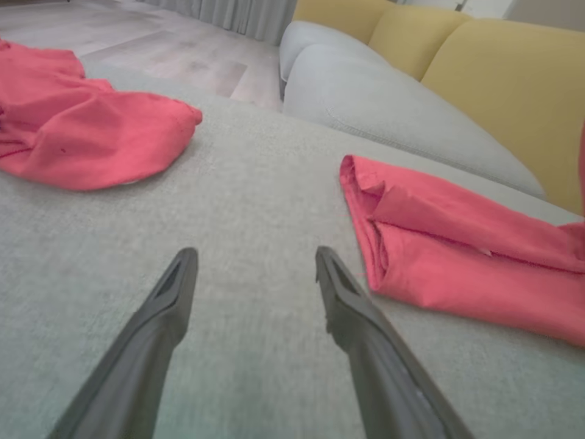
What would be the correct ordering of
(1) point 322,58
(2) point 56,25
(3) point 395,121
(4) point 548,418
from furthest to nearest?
(2) point 56,25 > (1) point 322,58 > (3) point 395,121 > (4) point 548,418

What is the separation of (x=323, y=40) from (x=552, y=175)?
46.10 inches

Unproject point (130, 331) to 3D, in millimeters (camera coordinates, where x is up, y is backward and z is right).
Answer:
(-27, -65, -38)

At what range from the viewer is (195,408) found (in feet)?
0.34

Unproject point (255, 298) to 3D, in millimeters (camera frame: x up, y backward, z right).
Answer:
(-39, -145, -18)

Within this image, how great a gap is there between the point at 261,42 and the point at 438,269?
3456 mm

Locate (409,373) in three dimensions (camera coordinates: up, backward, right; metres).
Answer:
(-0.032, -0.064, 0.025)

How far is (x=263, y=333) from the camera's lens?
0.437 ft

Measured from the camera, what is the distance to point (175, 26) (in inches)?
96.00

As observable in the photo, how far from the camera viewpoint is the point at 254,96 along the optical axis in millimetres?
1664

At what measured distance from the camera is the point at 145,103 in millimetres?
192

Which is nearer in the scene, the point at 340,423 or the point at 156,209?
the point at 340,423

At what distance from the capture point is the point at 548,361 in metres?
0.18

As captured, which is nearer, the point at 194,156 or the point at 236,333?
the point at 236,333

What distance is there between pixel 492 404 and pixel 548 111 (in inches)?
37.76

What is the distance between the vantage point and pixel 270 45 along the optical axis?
123.39 inches

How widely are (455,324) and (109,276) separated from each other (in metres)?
0.19

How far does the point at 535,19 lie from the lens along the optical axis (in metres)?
1.40

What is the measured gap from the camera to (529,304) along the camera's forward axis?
0.19 metres

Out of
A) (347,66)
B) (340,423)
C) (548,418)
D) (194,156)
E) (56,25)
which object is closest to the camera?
(340,423)

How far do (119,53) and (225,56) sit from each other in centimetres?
85.7

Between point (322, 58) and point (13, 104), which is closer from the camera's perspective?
point (13, 104)

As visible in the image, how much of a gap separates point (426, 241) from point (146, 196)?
0.18 meters
